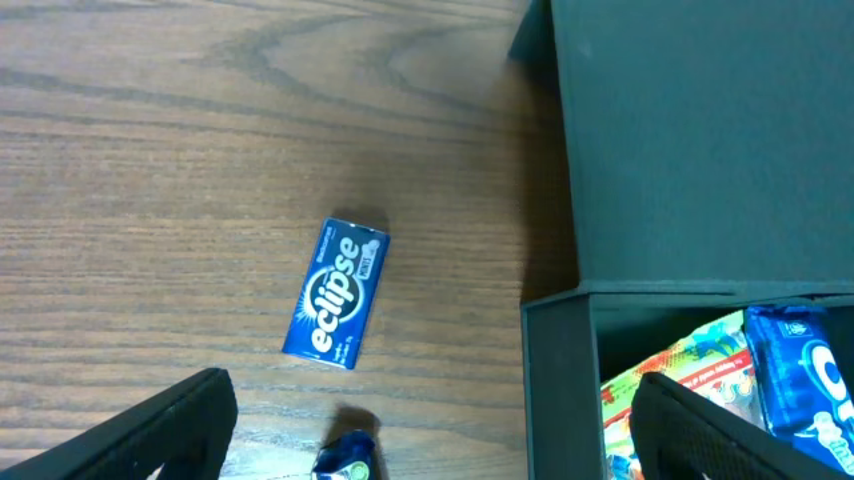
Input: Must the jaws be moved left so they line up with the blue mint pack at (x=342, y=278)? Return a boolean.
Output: True
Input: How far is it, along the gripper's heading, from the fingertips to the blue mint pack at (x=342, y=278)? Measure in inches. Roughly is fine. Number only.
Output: 5
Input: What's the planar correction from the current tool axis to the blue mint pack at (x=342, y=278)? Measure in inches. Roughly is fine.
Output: left: 2 / down: 2
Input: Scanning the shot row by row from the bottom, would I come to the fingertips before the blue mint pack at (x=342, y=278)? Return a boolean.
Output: True
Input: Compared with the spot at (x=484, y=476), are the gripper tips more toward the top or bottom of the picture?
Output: Top
